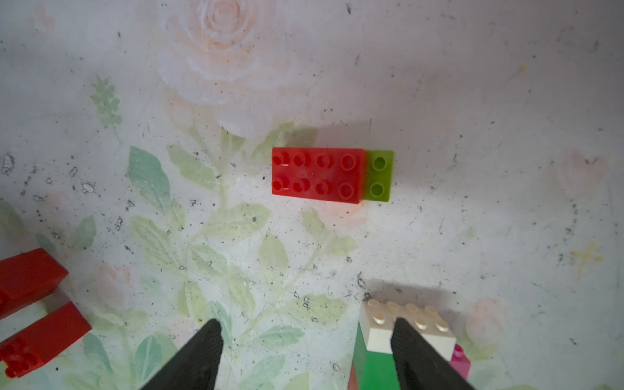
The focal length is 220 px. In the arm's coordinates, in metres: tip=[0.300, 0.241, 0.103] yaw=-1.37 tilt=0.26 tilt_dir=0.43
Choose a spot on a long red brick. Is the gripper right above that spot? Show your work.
Long red brick: at (317, 175)
Where the gripper would land: (314, 244)
Error right in the picture ≈ 0.002 m
Error up in the picture ≈ 0.057 m
Picture right, in the arm's axes = (cos(yaw), sin(yaw)) = (cos(-1.37), sin(-1.37)) = (0.199, -0.980)
Picture up, in the arm's axes = (-sin(yaw), cos(yaw)) = (0.980, 0.199)
Move = error right · picture right + error up · picture up = 0.002 · (0.199, -0.980) + 0.057 · (0.980, 0.199) = (0.056, 0.009) m
New position = tip + move = (0.300, 0.241) + (0.056, 0.009) = (0.356, 0.250) m
Length of the move = √(0.056² + 0.009²) = 0.057 m
Lined up (within 0.02 m)? 0.057 ≥ 0.02, so no
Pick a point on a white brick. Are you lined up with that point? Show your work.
White brick: at (382, 324)
Where the gripper would land: (314, 244)
Error right in the picture ≈ 0.053 m
Error up in the picture ≈ -0.047 m
Picture right, in the arm's axes = (cos(yaw), sin(yaw)) = (cos(-1.37), sin(-1.37)) = (0.199, -0.980)
Picture up, in the arm's axes = (-sin(yaw), cos(yaw)) = (0.980, 0.199)
Move = error right · picture right + error up · picture up = 0.053 · (0.199, -0.980) + (-0.047) · (0.980, 0.199) = (-0.036, -0.061) m
New position = tip + move = (0.300, 0.241) + (-0.036, -0.061) = (0.264, 0.180) m
Length of the move = √((-0.036)² + (-0.061)²) = 0.071 m
Lined up (within 0.02 m)? 0.071 ≥ 0.02, so no
